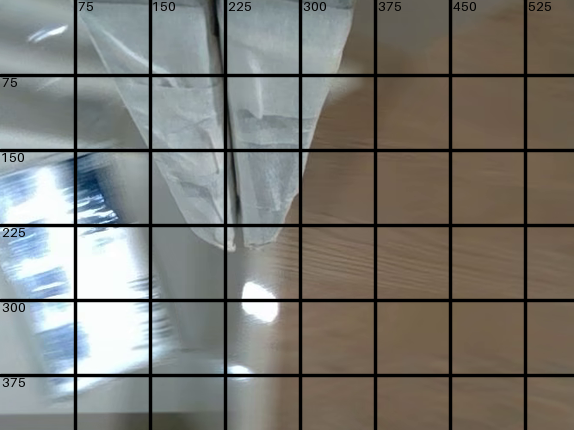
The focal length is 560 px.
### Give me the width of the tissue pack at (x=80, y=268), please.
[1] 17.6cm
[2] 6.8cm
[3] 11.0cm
[3]

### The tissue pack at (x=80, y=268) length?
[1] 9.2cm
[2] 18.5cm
[2]

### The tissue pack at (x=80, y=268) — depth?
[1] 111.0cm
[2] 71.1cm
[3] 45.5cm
[3]

